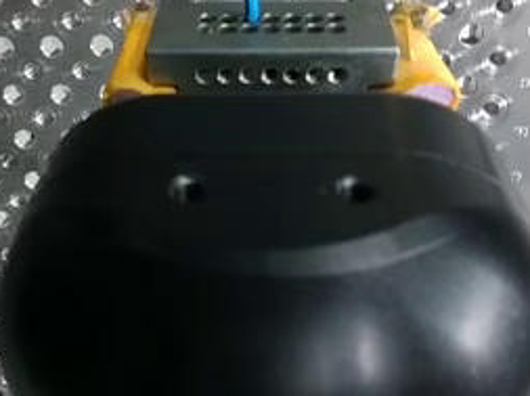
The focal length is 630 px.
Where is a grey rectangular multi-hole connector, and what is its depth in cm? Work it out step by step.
Pixel: (319, 47)
Edge pixels: (149, 42), (396, 42)
Size in the image = 396 − 149 = 247 px
True size ≈ 4.6 cm
Distance from the camera = focal length × true size ÷ size in the image = 630 × 4.6 ÷ 247 = 11.7 cm
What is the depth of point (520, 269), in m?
0.08
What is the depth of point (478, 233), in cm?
7.4
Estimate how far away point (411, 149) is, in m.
0.08
